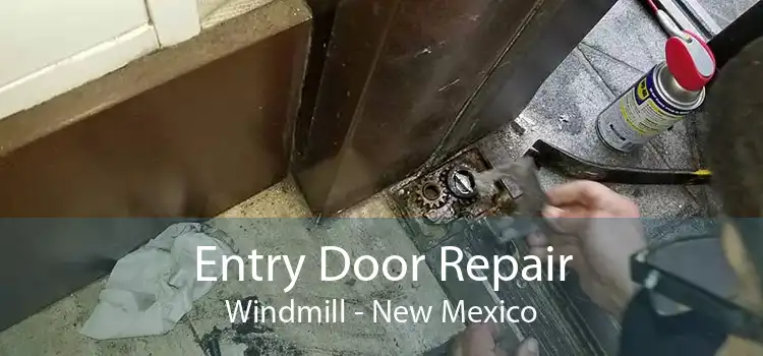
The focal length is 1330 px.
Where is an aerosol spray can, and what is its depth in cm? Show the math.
Pixel: (659, 95)
Opposite edges: (607, 144), (708, 48)
Apparent size = sqrt((708 - 607)^2 + (144 - 48)^2) = 139 px
Real size: about 17.0 cm
Distance from the camera = focal length * real size / apparent size = 1330 * 17.0 / 139 = 162.7 cm
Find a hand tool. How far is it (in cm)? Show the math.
Pixel: (610, 172)
Opposite edges: (525, 154), (708, 182)
Apparent size = sqrt((708 - 525)^2 + (182 - 154)^2) = 185 px
Real size: about 24.2 cm
Distance from the camera = focal length * real size / apparent size = 1330 * 24.2 / 185 = 174.0 cm
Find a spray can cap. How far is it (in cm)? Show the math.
Pixel: (690, 61)
Opposite edges: (678, 36), (702, 87)
Apparent size = sqrt((702 - 678)^2 + (87 - 36)^2) = 56 px
Real size: about 6.9 cm
Distance from the camera = focal length * real size / apparent size = 1330 * 6.9 / 56 = 163.9 cm
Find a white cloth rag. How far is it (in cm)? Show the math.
Pixel: (155, 284)
Opposite edges: (92, 337), (212, 237)
Apparent size = sqrt((212 - 92)^2 + (337 - 237)^2) = 156 px
Real size: about 19.0 cm
Distance from the camera = focal length * real size / apparent size = 1330 * 19.0 / 156 = 162.0 cm
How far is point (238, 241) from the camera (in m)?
1.68
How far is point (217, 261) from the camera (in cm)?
165.9
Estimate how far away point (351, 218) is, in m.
1.70
